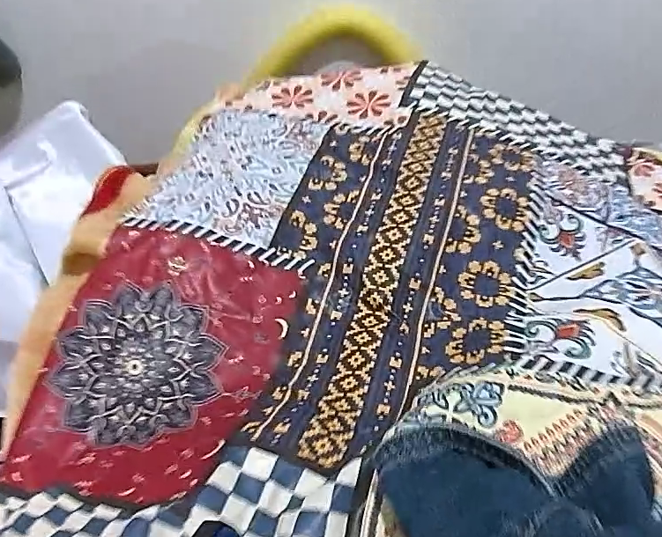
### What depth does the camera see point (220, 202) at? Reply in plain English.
Around 16.4 in.

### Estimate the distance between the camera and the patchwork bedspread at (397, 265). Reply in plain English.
Its depth is about 15.1 in.

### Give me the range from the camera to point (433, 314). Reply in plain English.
Its depth is about 14.2 in.

